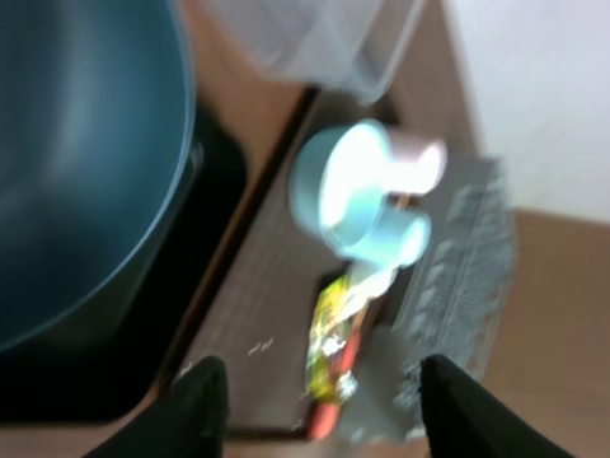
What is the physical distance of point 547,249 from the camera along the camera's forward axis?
3.508 ft

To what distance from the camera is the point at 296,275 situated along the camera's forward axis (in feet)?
1.40

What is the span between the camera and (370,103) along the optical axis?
47.1 cm

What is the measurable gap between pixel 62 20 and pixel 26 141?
0.06m

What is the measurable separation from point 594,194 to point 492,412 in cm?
107.8

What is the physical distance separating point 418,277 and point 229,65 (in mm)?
442

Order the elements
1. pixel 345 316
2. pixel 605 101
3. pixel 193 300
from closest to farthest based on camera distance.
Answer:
1. pixel 193 300
2. pixel 345 316
3. pixel 605 101

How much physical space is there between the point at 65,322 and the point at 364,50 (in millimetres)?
270

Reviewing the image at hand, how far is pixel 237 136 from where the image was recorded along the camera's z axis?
0.32 m

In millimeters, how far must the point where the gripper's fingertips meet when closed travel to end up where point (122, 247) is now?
149

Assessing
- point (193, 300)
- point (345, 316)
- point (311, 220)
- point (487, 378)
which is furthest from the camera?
point (487, 378)

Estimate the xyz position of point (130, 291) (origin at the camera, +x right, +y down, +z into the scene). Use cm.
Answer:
(-11.4, 4.1, 27.4)

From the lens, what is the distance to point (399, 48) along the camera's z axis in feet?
0.98

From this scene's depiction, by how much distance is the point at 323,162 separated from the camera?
0.36 metres

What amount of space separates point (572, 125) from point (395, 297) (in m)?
0.47

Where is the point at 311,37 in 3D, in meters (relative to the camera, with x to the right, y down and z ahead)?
(0.004, -0.116, 0.250)

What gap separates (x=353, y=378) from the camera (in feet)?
1.99

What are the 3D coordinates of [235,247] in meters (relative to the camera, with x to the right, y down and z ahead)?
(-0.057, 0.015, 0.346)

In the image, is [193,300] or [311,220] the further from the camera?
[311,220]

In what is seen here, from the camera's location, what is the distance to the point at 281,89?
13.89 inches

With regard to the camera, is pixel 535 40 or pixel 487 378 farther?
pixel 487 378

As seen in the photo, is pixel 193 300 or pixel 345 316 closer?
pixel 193 300

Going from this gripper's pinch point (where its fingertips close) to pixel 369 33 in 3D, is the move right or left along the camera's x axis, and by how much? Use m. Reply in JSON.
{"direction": "right", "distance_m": 0.046}

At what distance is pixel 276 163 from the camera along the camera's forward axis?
36.6 centimetres

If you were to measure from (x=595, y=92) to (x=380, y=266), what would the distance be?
484mm

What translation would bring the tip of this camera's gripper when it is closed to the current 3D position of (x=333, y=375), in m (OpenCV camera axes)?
(0.029, 0.130, 0.363)

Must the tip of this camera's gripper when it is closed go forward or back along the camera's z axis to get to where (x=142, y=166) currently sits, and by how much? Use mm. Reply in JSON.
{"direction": "forward", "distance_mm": 124}
